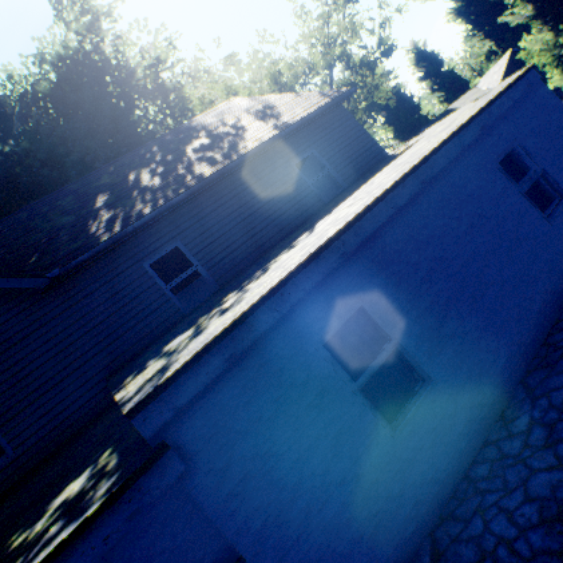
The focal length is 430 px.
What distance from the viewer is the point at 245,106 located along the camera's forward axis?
1649 centimetres

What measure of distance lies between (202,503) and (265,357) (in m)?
1.63

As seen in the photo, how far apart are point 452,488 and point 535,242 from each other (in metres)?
4.35

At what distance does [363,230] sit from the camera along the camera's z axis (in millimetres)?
6255

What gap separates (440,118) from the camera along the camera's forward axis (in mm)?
39376

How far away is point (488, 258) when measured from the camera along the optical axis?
6834mm

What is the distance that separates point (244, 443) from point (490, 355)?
380 centimetres

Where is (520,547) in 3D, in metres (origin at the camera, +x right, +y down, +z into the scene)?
(2.29, 2.50, 4.18)

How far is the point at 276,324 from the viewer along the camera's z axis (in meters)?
5.57

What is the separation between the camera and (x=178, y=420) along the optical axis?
497 cm

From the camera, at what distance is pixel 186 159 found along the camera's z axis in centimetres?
1311

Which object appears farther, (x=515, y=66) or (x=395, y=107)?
(x=395, y=107)

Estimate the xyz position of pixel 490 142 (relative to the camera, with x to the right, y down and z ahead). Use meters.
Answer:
(3.99, -2.66, 7.66)

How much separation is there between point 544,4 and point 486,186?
23141 mm

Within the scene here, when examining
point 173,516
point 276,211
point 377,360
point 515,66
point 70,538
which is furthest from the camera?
point 515,66

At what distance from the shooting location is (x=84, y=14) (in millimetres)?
24603

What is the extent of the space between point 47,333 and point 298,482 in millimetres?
6768

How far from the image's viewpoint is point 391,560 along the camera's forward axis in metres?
5.16

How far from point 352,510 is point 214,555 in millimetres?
5281

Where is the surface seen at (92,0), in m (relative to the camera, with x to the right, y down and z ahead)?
(-11.01, -16.54, 24.38)

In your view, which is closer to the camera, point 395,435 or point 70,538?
point 70,538

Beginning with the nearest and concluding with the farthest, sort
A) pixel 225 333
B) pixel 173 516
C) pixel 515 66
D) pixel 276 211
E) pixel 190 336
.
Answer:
pixel 225 333 → pixel 190 336 → pixel 173 516 → pixel 276 211 → pixel 515 66

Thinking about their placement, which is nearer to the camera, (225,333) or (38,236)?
(225,333)
